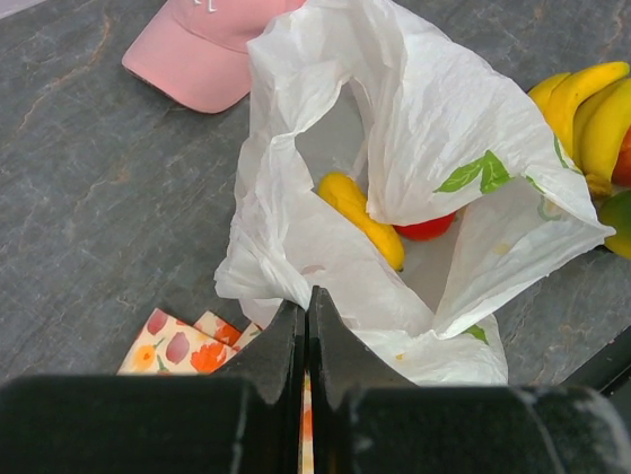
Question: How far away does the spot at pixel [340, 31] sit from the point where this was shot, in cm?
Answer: 33.2 cm

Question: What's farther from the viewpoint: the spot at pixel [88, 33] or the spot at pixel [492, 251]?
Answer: the spot at pixel [88, 33]

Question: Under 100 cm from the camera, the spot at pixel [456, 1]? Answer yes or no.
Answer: yes

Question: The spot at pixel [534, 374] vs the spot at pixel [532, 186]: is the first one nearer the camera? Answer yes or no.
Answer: no

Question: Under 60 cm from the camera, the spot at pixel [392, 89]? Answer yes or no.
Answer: yes

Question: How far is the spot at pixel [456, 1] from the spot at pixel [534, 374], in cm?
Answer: 47.7 cm

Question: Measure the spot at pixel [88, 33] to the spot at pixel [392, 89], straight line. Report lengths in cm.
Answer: 42.0 cm

